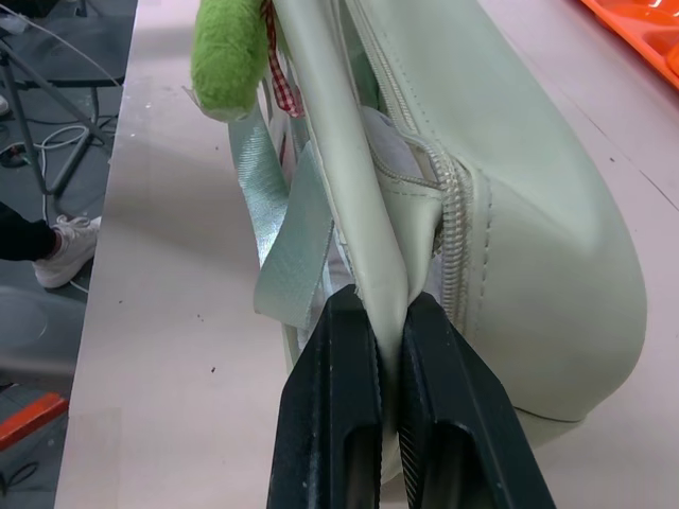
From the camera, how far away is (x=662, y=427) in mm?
204

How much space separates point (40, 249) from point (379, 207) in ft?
3.986

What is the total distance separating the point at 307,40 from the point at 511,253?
0.209 feet

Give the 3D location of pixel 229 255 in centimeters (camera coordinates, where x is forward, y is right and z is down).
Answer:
(26.9, -6.8, 0.1)

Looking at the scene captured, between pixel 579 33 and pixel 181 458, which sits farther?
pixel 579 33

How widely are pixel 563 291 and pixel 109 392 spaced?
216 mm

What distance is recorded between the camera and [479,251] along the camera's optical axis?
0.089m

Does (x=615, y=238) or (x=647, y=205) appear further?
(x=647, y=205)

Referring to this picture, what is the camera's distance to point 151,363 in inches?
8.84

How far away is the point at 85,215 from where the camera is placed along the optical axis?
1278 mm

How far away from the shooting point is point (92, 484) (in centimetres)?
19.0

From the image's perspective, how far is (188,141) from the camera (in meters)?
0.337

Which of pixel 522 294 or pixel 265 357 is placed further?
pixel 265 357

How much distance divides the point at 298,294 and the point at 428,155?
0.208 feet

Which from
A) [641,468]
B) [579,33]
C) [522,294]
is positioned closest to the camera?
[522,294]

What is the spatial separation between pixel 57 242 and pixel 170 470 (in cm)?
110.4

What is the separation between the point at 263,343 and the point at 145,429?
7.1 cm

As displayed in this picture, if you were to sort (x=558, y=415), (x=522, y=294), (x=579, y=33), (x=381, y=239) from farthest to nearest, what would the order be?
1. (x=579, y=33)
2. (x=558, y=415)
3. (x=522, y=294)
4. (x=381, y=239)

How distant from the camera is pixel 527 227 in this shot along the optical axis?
9.2cm

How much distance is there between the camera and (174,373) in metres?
0.222

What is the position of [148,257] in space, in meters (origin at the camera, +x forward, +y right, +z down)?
(0.265, -0.119, 0.002)

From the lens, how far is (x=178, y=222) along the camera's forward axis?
284 mm

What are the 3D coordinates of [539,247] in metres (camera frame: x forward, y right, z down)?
(0.094, 0.046, -0.001)
